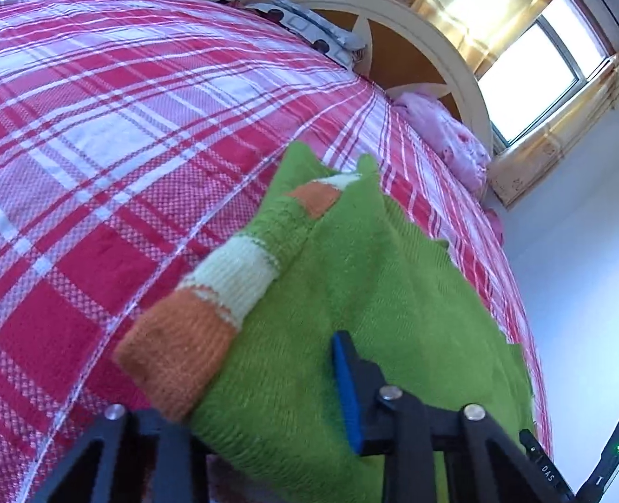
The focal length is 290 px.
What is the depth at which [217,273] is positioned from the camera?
9.3cm

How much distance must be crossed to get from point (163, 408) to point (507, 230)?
2.226 meters

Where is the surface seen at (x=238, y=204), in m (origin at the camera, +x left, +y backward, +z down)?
(0.040, -0.158, -0.027)

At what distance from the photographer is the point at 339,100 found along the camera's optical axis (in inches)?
20.41

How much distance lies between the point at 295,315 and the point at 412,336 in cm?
7.5

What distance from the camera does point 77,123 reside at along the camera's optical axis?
0.364 feet

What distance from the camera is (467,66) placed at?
1.170 m

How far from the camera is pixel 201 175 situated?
152 mm

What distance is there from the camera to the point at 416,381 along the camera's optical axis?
0.125 metres

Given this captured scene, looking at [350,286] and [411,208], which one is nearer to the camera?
[350,286]

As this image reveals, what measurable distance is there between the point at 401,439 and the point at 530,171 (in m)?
1.936

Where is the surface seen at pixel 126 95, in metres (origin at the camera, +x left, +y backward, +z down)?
(0.126, -0.149, -0.113)

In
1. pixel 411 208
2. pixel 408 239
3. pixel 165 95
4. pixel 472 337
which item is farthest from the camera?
pixel 411 208

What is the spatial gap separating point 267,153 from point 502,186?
1791mm

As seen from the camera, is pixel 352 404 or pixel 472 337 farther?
pixel 472 337

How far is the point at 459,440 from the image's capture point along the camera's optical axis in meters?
0.061

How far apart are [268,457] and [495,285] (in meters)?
0.527

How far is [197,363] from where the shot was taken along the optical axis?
68mm

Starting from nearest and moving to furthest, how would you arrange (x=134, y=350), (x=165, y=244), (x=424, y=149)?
1. (x=134, y=350)
2. (x=165, y=244)
3. (x=424, y=149)

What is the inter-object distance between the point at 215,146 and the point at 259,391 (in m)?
0.157

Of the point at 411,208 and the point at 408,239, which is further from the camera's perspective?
the point at 411,208

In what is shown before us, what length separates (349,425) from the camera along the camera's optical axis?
7.5 cm

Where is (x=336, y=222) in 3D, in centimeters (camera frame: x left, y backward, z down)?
(-1.5, -16.0, -1.6)
